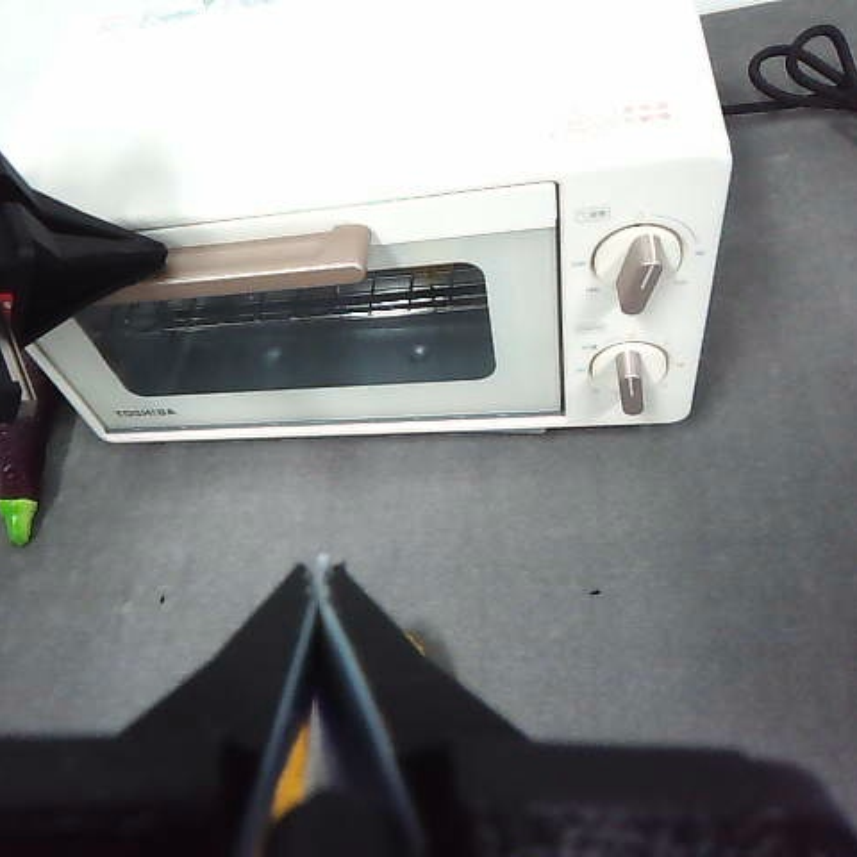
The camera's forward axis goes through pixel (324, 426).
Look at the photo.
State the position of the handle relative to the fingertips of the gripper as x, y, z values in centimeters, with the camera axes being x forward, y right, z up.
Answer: 21.9, -2.5, 9.7
